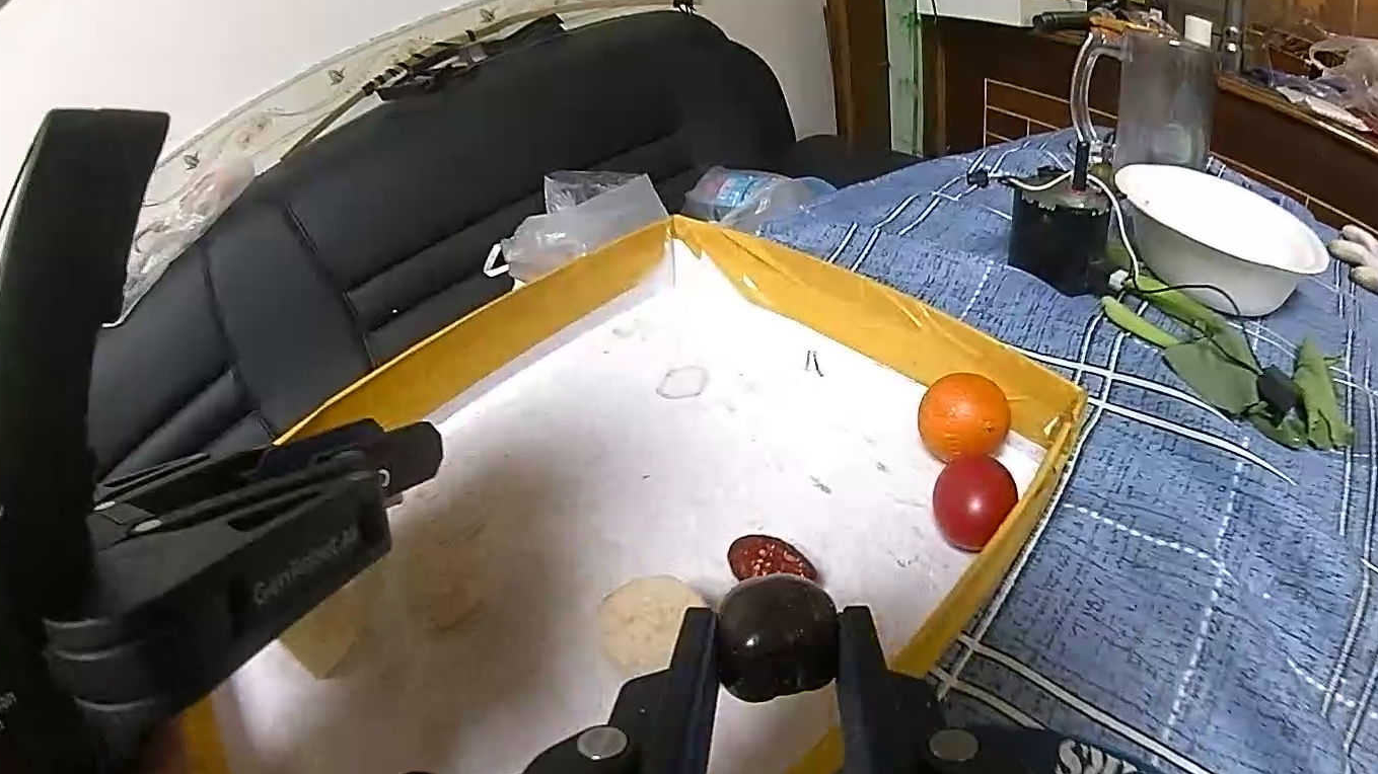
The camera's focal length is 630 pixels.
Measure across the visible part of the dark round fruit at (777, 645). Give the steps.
Actual span ~ 2.4 cm
Edges: (777, 573), (777, 697)
Apparent span = 697 - 573 = 124 px
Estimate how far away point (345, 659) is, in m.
0.18
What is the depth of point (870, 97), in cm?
119.7
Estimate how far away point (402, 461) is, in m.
0.16
